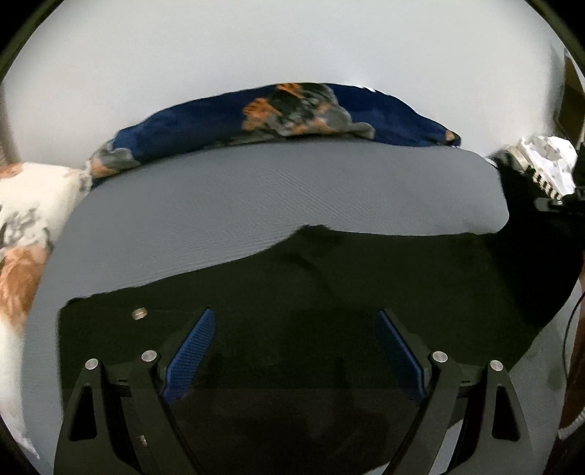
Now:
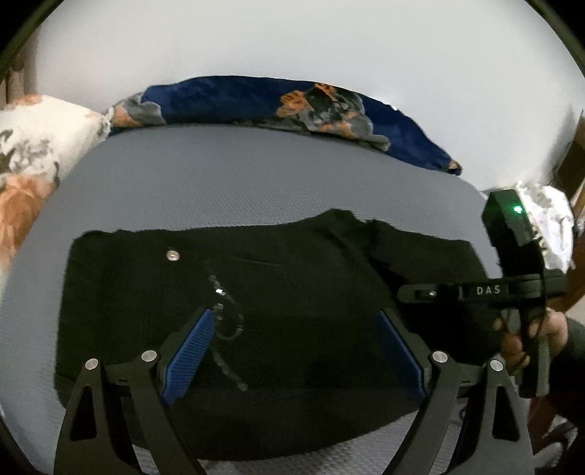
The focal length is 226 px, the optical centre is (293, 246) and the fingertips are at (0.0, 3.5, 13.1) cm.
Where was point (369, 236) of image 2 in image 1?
[349, 248]
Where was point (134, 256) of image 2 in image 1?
[108, 317]
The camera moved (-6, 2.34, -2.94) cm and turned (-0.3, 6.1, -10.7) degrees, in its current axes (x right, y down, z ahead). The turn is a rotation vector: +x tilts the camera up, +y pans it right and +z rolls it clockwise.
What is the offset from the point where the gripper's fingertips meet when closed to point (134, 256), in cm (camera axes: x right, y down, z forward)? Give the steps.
Match in image 1: (108, 317)
Lens distortion: too large to triangulate
Depth by eye ≈ 16.7 cm
Right of the camera ≈ -14.5 cm
Down from the camera ≈ 0.9 cm
From the fingertips = (right, down, depth) - fingertips = (-14.5, 0.9, 16.7) - (0.0, 3.5, 13.1) = (-14.5, -2.6, 3.6) cm
Between the fingers? no
